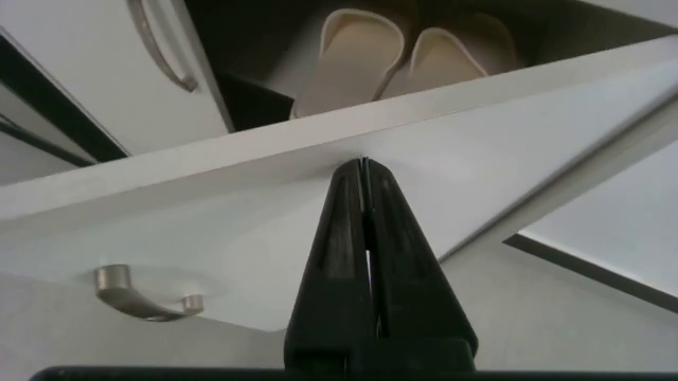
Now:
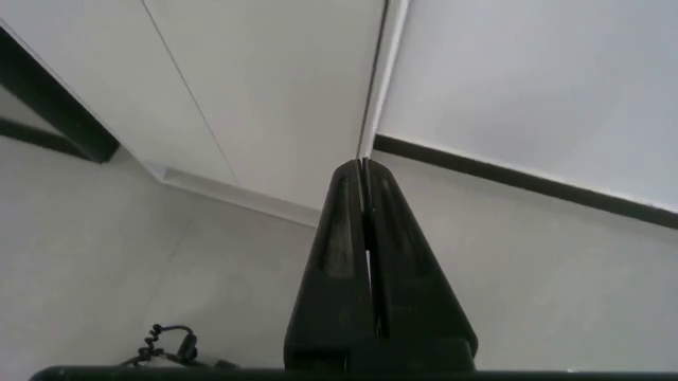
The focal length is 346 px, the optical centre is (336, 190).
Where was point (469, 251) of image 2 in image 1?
[529, 343]
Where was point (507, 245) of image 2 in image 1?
[574, 342]
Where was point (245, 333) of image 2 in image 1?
out of view
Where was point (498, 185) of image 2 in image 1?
[567, 270]
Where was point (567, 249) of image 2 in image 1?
[646, 357]
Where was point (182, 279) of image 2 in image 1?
[213, 334]
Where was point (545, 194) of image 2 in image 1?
[622, 287]
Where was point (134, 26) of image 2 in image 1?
[209, 121]
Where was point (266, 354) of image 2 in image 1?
out of view
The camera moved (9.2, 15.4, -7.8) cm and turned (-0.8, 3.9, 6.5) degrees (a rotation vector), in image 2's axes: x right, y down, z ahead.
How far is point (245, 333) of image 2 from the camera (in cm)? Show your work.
In image 1: out of view, so can't triangulate
Estimated depth ~ 92.0 cm
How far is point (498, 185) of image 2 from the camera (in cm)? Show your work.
In image 1: (567, 270)
Lens distortion: small
With the camera's turn undone = (567, 270) rotated by (0.8, -3.9, -6.5) degrees = (541, 238)
Shift in y = 238 - 185 = 53 px
Pixels from centre = 238 - 190 = 48 px
Depth = (focal length * move down - pixels from centre * move ahead) / shift = (346 * 15.4 - 48 * (-7.8)) / 53 = (5328.4 - (-374.4)) / 53 = 5702.8 / 53 = 107.6 cm
